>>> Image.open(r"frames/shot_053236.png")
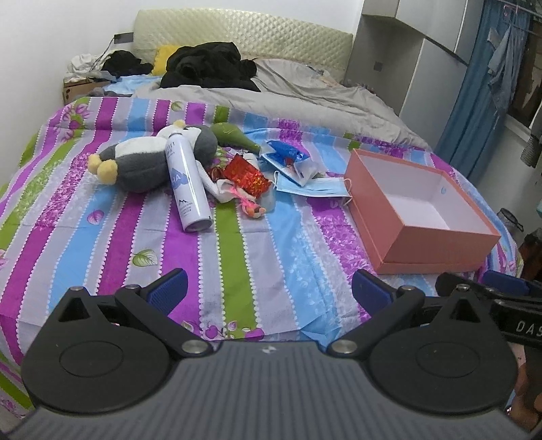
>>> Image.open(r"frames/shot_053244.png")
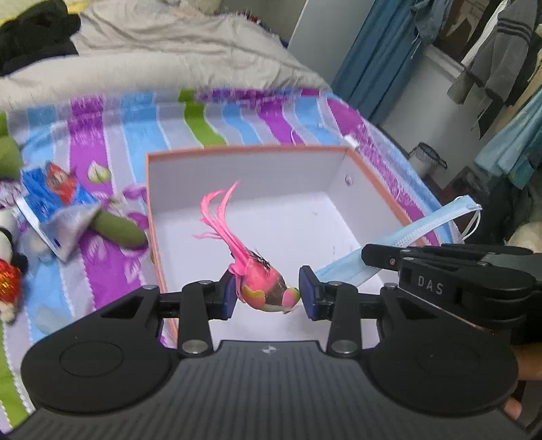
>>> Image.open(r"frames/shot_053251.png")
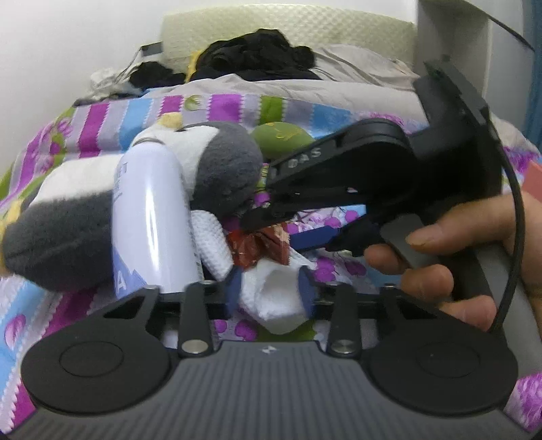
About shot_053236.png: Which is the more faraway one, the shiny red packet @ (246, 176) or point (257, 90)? I think point (257, 90).
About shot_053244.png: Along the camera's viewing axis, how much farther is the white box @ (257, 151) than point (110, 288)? My estimate is 0.079 m.
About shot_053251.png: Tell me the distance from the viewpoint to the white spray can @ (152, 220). Depth: 0.136 m.
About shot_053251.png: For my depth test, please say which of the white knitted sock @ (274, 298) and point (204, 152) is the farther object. Point (204, 152) is more distant.
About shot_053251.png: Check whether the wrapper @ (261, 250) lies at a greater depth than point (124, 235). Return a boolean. True
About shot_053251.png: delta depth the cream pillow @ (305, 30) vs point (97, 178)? Estimated 1.218 m.
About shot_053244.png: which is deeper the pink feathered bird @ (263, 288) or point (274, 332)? Point (274, 332) lies farther out.
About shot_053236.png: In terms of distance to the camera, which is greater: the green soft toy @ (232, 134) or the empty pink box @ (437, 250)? The green soft toy sits farther back.
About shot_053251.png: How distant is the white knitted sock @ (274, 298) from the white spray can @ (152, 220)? My estimate is 0.094 m.
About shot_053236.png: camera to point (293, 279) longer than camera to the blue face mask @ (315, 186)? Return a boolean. False
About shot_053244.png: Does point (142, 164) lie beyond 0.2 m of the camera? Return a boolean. True
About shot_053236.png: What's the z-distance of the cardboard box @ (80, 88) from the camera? Around 1.257 m.
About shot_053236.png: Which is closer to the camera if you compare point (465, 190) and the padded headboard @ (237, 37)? Closer: point (465, 190)
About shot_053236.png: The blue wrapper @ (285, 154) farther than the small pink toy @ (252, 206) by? About 0.113 m.
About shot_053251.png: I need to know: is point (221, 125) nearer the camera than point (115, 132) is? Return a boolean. True
